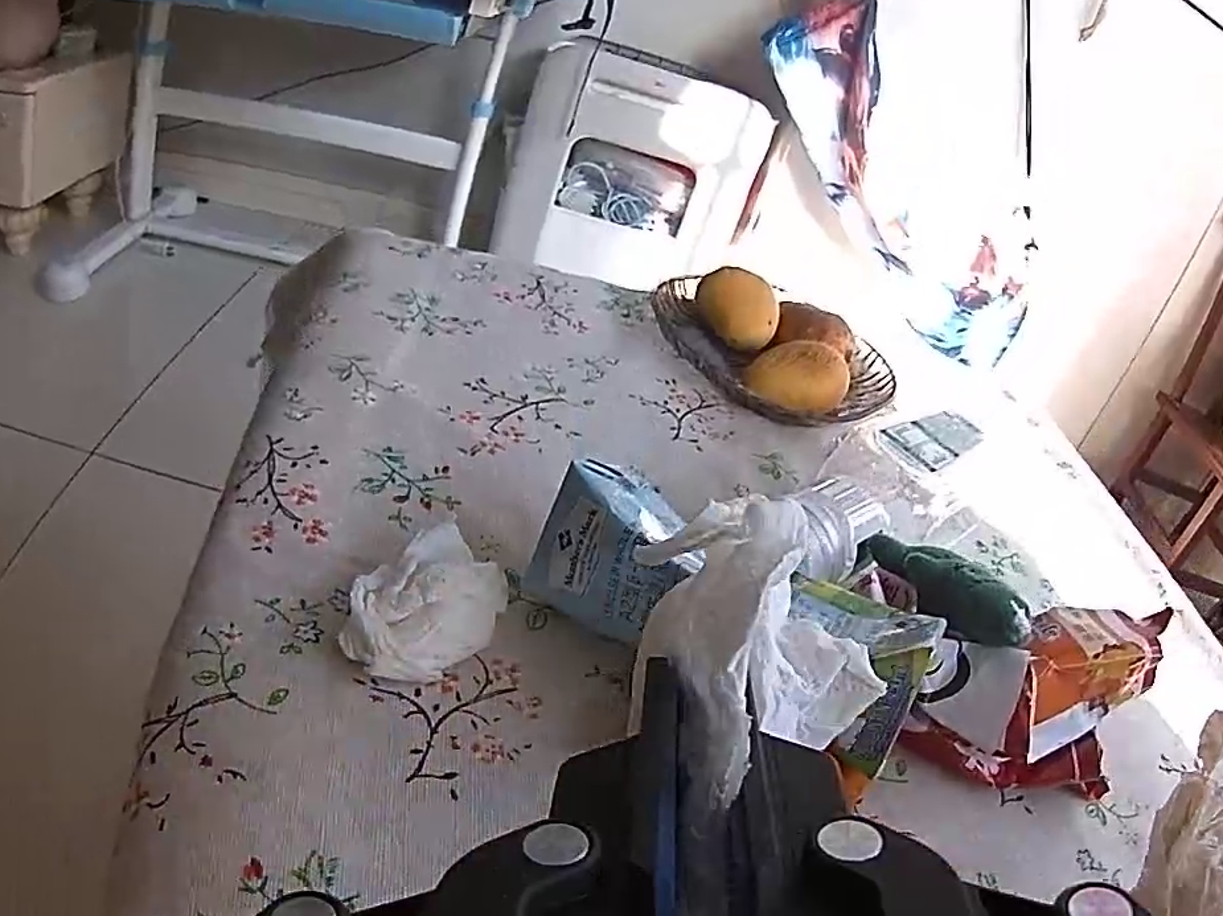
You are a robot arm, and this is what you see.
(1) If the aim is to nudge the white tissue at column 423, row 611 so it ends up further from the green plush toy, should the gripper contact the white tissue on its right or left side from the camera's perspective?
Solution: right
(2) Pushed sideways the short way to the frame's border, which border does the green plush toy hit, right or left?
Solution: right
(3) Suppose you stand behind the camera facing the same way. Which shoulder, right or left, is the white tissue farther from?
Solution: right
